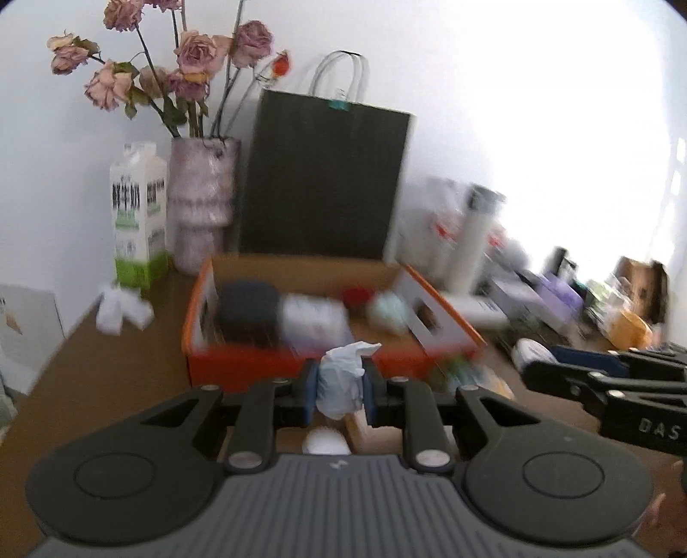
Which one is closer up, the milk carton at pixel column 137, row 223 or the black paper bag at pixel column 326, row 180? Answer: The milk carton.
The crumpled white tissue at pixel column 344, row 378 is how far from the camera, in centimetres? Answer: Roughly 12.0 cm.
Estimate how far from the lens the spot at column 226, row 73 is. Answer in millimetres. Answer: Roughly 395 mm.
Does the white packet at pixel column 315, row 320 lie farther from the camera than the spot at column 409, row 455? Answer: Yes.
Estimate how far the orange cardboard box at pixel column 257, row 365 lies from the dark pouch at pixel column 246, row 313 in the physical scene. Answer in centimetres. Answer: Roughly 10.2 cm.
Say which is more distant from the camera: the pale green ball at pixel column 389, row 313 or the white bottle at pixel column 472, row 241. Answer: The white bottle.
